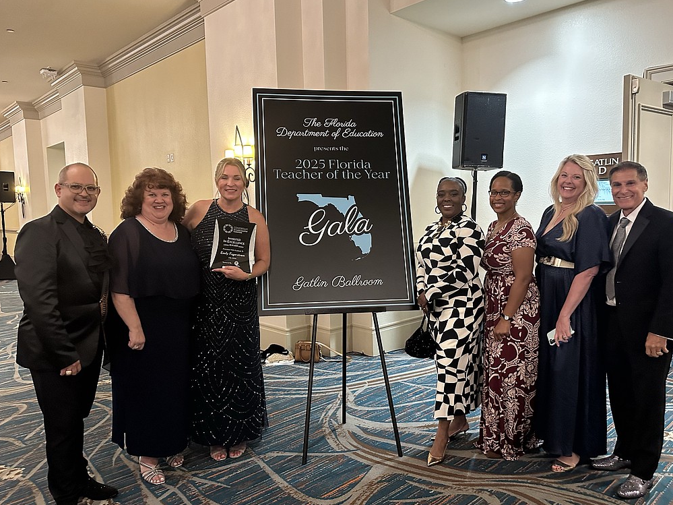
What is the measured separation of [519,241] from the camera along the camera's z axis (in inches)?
104

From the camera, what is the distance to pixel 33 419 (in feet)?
11.9

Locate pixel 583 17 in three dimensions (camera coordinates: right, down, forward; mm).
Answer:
(2280, -2167, 4705)

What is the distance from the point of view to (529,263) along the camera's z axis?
264 cm

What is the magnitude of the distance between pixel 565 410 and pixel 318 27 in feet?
12.4

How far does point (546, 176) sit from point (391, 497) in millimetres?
3772

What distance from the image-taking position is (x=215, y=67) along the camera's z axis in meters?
5.45

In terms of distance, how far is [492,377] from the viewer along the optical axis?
9.12 feet

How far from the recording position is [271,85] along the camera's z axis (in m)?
4.76

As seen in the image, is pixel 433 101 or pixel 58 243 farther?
pixel 433 101

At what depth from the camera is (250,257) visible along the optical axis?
276 centimetres

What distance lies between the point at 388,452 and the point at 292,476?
59cm

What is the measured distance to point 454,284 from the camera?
2789 millimetres

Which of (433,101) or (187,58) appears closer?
(433,101)

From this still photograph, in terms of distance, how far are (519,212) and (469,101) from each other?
4.67ft

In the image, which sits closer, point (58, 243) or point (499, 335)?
point (58, 243)

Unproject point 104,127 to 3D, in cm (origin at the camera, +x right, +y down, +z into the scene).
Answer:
(-394, -212, 868)

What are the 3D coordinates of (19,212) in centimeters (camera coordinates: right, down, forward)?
(-795, -100, 1280)

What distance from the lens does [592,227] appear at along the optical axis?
99.5 inches

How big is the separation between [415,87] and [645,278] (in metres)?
3.29

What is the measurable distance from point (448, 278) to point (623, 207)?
0.93 meters

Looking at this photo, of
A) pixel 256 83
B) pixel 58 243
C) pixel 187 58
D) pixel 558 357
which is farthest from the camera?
pixel 187 58

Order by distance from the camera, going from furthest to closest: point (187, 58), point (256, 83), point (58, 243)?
point (187, 58) → point (256, 83) → point (58, 243)
